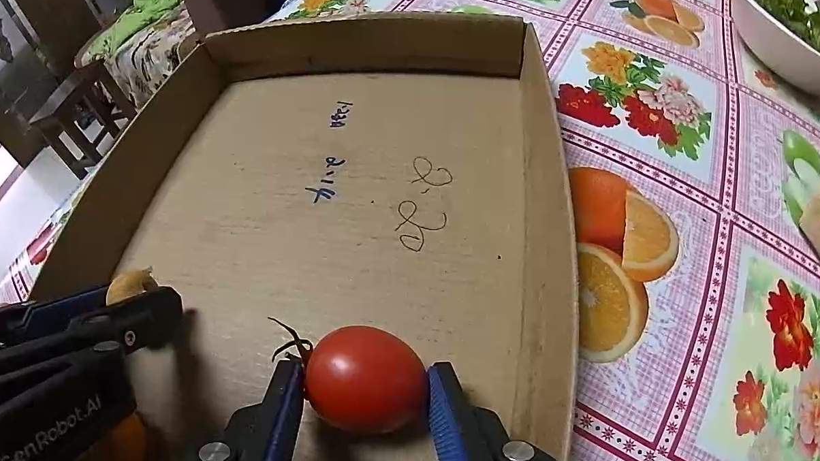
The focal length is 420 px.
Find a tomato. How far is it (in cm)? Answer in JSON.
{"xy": [366, 381], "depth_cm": 10.6}
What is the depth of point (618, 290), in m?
0.138
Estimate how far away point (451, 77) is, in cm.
21.5
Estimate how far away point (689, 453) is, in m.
0.100
